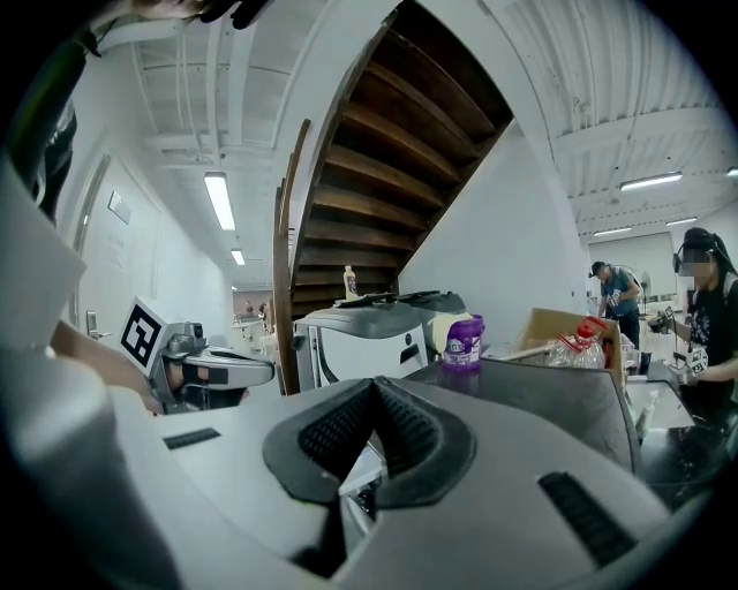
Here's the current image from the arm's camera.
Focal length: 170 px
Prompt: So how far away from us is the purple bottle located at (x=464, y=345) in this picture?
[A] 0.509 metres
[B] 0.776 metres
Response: A

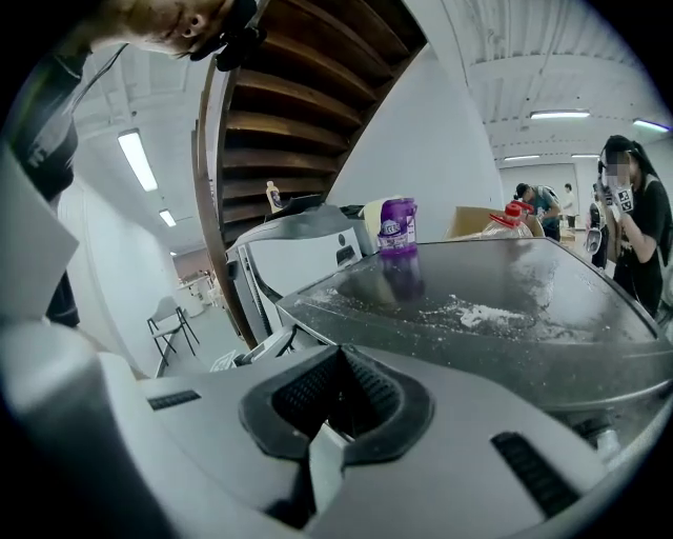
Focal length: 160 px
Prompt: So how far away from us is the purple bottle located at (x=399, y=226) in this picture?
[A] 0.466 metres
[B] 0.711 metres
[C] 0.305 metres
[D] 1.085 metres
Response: A

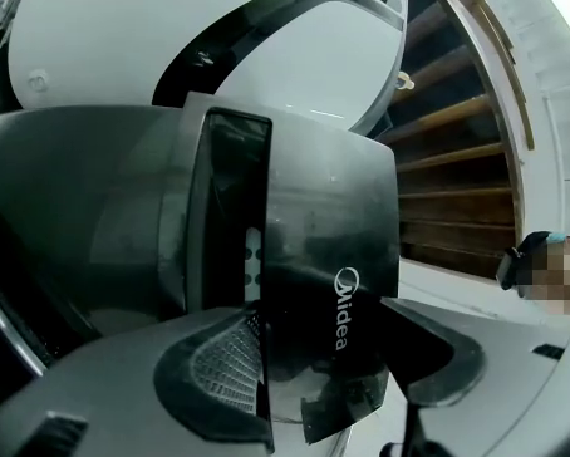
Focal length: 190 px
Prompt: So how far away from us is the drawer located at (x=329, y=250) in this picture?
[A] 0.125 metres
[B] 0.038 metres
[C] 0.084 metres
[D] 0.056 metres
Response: C

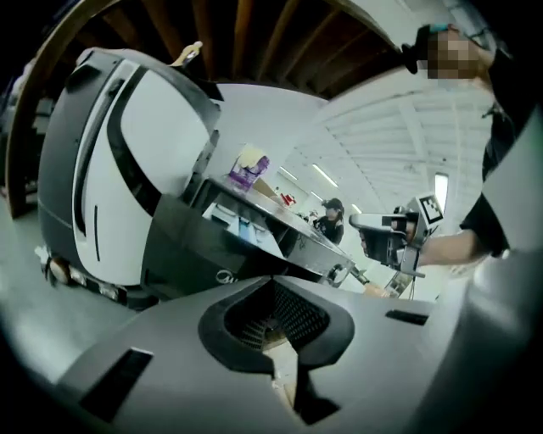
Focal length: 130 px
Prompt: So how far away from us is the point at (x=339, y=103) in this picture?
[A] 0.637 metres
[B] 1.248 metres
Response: B

